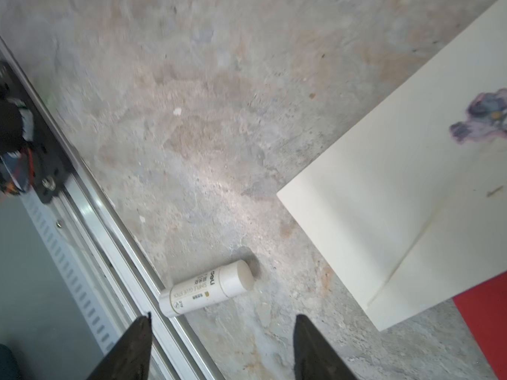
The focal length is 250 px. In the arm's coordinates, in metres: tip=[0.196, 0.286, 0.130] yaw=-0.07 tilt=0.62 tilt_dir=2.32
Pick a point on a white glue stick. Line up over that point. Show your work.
White glue stick: pixel (227, 280)
Where the gripper would land: (282, 246)
Gap right in the picture ≈ -0.037 m
Gap up in the picture ≈ -0.024 m
Picture right, in the arm's axes = (cos(yaw), sin(yaw)) = (cos(-0.07), sin(-0.07)) = (0.998, -0.070)
Picture up, in the arm's axes = (-sin(yaw), cos(yaw)) = (0.070, 0.998)
Move = gap right * picture right + gap up * picture up = -0.037 * (0.998, -0.070) + (-0.024) * (0.070, 0.998) = (-0.039, -0.021) m
Target = tip + move = (0.196, 0.286) + (-0.039, -0.021) = (0.157, 0.265) m
Distance to move = sqrt((-0.039)^2 + (-0.021)^2) = 0.044 m
Lined up to begin with (within 0.02 m)? 0.044 >= 0.02, so no
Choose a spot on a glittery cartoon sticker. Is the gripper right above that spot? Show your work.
Glittery cartoon sticker: pixel (503, 113)
Where the gripper would land: (282, 246)
Gap right in the picture ≈ 0.116 m
Gap up in the picture ≈ 0.085 m
Picture right, in the arm's axes = (cos(yaw), sin(yaw)) = (cos(-0.07), sin(-0.07)) = (0.998, -0.070)
Picture up, in the arm's axes = (-sin(yaw), cos(yaw)) = (0.070, 0.998)
Move = gap right * picture right + gap up * picture up = 0.116 * (0.998, -0.070) + 0.085 * (0.070, 0.998) = (0.122, 0.077) m
Target = tip + move = (0.196, 0.286) + (0.122, 0.077) = (0.318, 0.363) m
Distance to move = sqrt(0.122^2 + 0.077^2) = 0.144 m
Lined up (within 0.02 m)? 0.144 >= 0.02, so no
